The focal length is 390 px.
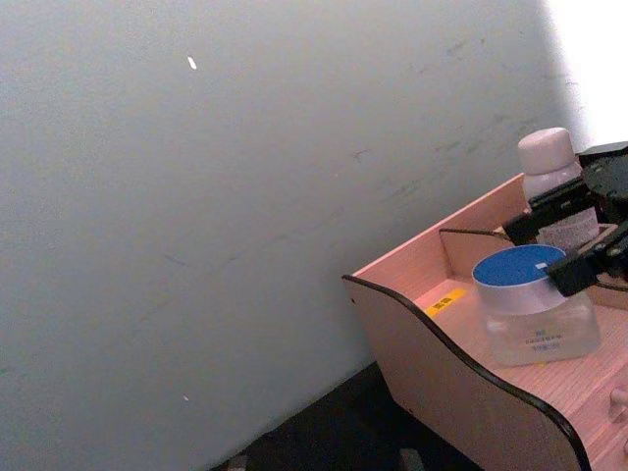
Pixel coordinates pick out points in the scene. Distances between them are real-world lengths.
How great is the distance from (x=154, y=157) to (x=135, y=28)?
0.122 metres

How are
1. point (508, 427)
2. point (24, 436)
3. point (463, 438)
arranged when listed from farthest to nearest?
point (24, 436), point (463, 438), point (508, 427)

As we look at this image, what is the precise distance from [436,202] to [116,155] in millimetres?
383

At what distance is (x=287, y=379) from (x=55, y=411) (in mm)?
243

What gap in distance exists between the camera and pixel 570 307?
0.306 m

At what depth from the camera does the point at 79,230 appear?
0.372 meters

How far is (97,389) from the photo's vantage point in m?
0.397

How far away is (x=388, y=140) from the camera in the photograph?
477 millimetres

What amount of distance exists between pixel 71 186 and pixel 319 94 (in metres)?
0.273

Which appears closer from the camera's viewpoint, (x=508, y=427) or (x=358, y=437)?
(x=508, y=427)

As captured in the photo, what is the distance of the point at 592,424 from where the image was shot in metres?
0.264

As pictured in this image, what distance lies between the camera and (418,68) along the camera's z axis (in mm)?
479

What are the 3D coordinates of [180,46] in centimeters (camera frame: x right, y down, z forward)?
(-13.5, -18.2, 38.2)

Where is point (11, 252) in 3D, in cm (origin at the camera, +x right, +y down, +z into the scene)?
(-28.3, 2.1, 35.5)

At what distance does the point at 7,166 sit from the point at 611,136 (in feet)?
2.601

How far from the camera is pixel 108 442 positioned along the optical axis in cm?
40.8

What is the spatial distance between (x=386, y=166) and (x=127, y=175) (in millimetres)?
293

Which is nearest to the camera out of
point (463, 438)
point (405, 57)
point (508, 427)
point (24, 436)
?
point (508, 427)

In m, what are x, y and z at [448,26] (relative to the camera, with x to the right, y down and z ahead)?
(0.169, -0.257, 0.487)

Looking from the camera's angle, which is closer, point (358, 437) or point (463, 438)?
point (463, 438)

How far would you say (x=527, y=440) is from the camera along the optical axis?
256 mm

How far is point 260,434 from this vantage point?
0.470m

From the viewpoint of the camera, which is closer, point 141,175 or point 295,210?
point 141,175
